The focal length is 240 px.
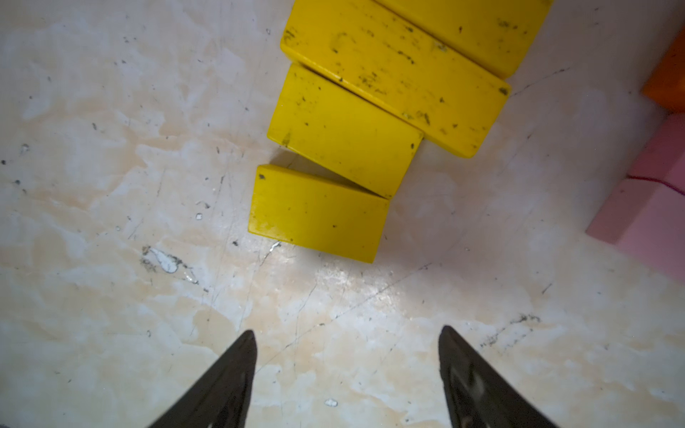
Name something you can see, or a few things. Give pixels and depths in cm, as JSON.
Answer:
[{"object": "tip yellow block", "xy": [319, 212], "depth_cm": 11.0}]

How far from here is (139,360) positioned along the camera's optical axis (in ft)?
0.479

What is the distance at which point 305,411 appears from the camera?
5.95 inches

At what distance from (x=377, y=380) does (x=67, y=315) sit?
0.612ft

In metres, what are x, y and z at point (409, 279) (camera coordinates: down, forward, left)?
(0.035, 0.130, -0.035)

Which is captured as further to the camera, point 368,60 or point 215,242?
point 215,242

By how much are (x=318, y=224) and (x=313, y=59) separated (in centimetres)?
6.4

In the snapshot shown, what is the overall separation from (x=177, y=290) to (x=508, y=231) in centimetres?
18.2

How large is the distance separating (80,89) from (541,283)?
24.9 centimetres

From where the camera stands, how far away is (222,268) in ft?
0.433

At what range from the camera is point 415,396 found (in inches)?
5.74

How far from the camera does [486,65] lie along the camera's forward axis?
0.096m

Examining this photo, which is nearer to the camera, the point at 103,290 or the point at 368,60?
the point at 368,60

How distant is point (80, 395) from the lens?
6.01 inches

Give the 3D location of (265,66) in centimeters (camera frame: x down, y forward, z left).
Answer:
(-6.2, 11.0, 3.6)

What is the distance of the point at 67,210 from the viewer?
12.7 centimetres

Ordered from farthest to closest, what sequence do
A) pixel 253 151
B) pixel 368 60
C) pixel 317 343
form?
pixel 317 343
pixel 253 151
pixel 368 60

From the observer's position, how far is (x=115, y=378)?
14.9 centimetres
